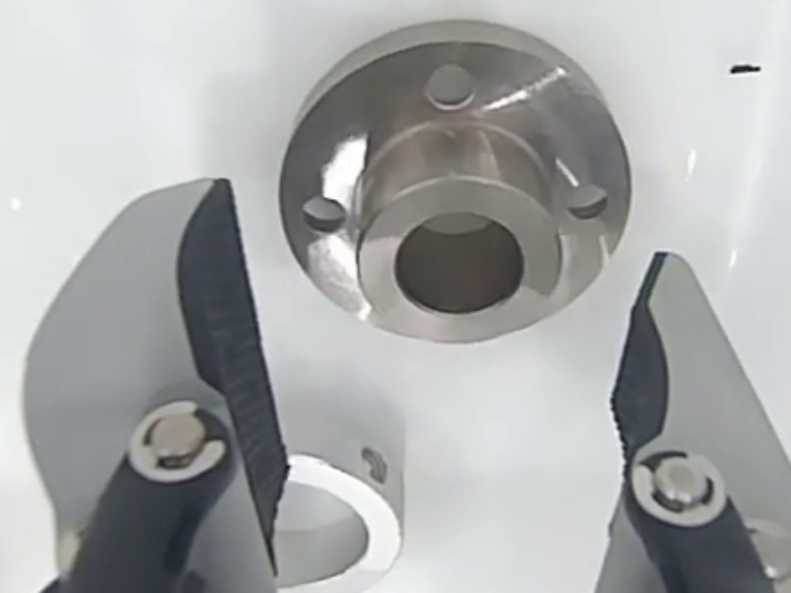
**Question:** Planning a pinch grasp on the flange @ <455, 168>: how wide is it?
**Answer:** 5.2 cm

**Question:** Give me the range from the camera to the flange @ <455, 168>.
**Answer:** 11.8 cm

